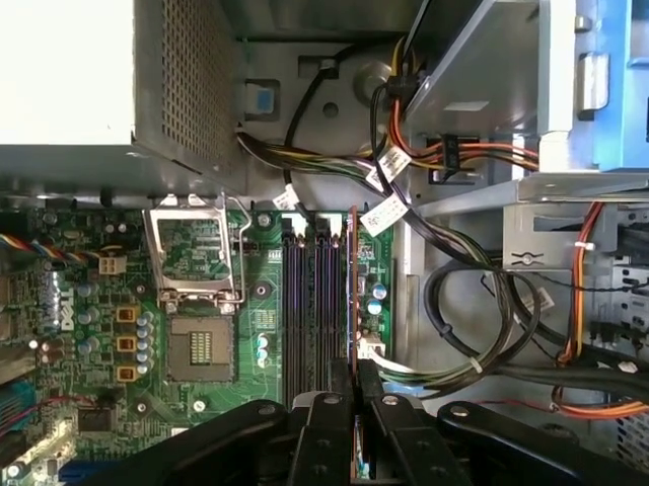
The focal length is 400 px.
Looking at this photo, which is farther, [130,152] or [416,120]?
[416,120]

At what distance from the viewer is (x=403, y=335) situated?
26.2cm

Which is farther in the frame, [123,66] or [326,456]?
[123,66]

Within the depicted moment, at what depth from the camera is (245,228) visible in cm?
22.8

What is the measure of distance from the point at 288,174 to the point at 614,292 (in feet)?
0.74

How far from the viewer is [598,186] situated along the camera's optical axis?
12.2 cm

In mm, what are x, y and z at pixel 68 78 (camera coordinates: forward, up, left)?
(103, 44, 67)

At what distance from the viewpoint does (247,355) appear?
0.823ft

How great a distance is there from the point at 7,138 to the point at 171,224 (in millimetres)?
145

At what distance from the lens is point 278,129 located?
25.5 cm

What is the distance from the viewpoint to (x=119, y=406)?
25.1 cm

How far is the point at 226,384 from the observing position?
0.823 ft

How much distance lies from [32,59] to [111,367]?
20.2 cm

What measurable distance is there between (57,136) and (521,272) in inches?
8.16

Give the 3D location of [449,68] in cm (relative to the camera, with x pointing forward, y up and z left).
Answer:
(14.5, 6.5, -4.5)

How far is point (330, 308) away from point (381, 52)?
0.17 metres

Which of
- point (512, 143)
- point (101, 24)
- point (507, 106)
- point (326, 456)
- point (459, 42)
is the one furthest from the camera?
point (512, 143)

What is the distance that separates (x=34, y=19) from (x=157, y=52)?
3.0 centimetres

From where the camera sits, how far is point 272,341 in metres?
0.25

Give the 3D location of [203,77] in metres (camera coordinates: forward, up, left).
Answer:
(0.166, 0.071, 0.051)

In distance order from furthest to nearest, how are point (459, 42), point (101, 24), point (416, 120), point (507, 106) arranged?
point (416, 120) → point (507, 106) → point (459, 42) → point (101, 24)

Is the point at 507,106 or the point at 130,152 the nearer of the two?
the point at 130,152

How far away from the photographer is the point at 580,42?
102mm
